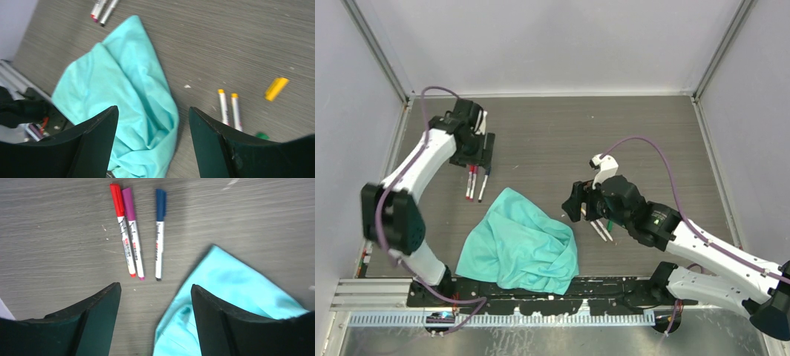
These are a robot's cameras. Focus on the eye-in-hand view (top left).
### After a 10 centimetres push forward along its pointing axis, is the end effector still shy of the loose yellow cap at pixel x=276, y=88? Yes or no?
No

### What is the lateral distance, with direction, from the gripper tips to the loose yellow cap at pixel x=276, y=88? (in centimeters)
Right by 19.5 centimetres

